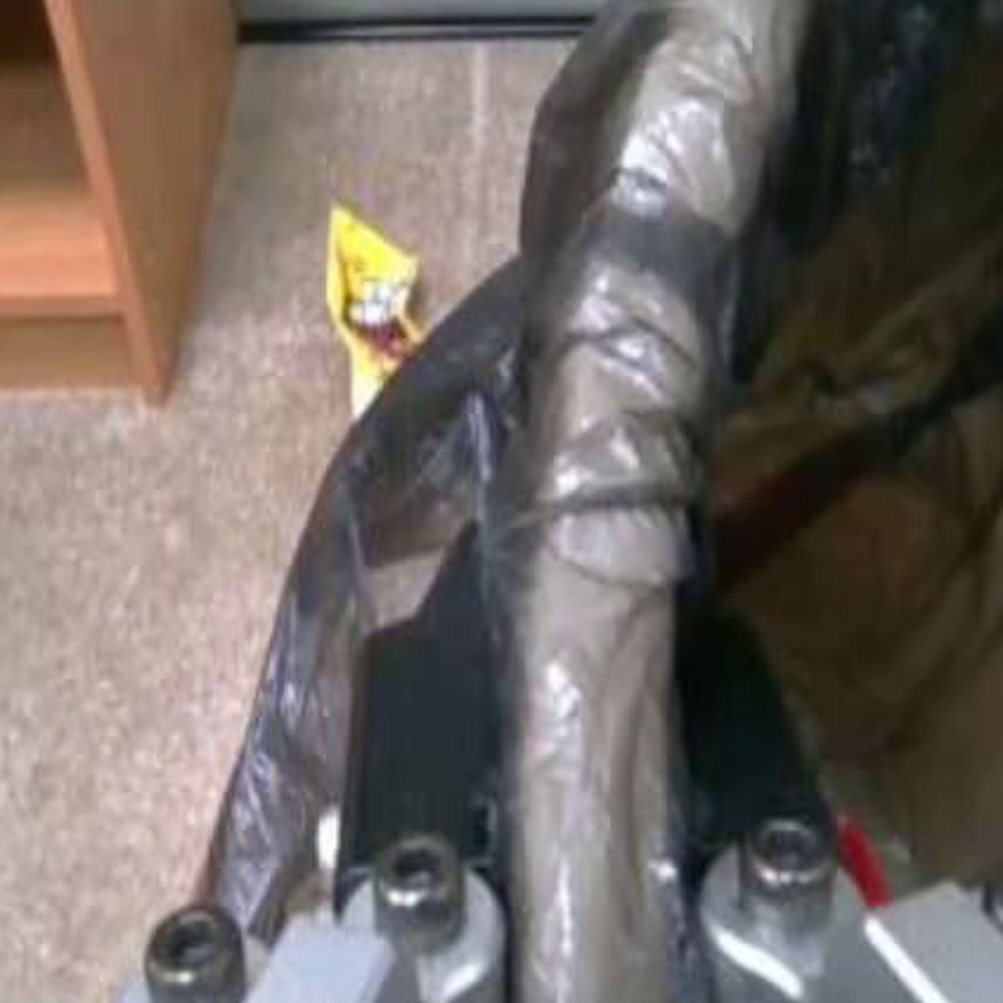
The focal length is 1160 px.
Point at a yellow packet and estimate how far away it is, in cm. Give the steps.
Pixel: (374, 296)
Edge pixels: (327, 311), (414, 302)
Span in pixels = √((414 - 327)² + (311 - 302)²) = 87 px
Physical span ≈ 5.6 cm
Distance = focal length · physical span / span in pixels = 1160 · 5.6 / 87 = 74.7 cm
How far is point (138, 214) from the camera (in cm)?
67.4
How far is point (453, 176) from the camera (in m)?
0.820
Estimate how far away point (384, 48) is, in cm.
90.3
